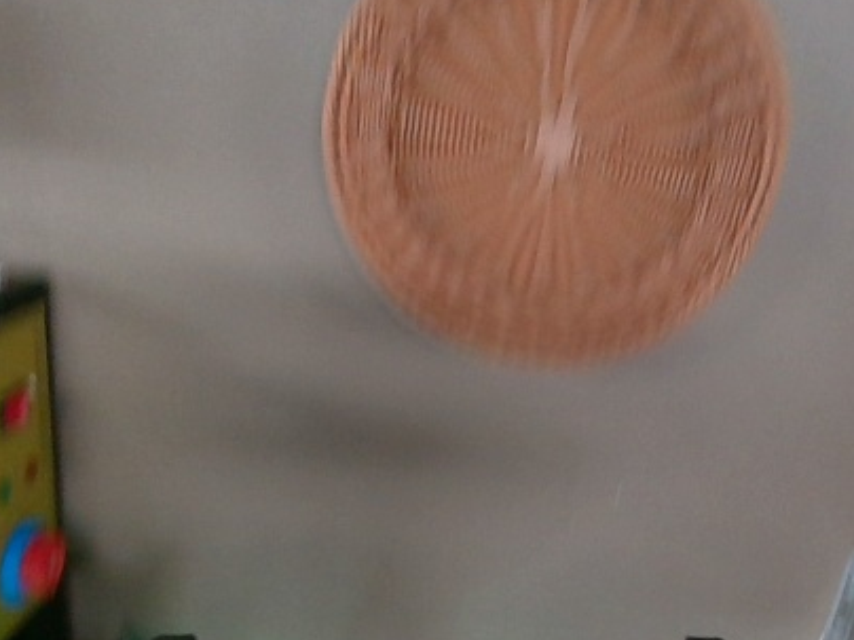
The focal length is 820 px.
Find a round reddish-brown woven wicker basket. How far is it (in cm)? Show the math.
Location: (557, 96)
Edge pixels: (324, 124), (785, 124)
Span in the image = 785 - 324 = 461 px
Real span ≈ 28.9 cm
Depth = focal length * real span / span in the image = 820 * 28.9 / 461 = 51.4 cm
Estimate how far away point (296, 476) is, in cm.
64.7
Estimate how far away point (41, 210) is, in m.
0.577
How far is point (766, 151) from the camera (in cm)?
52.5
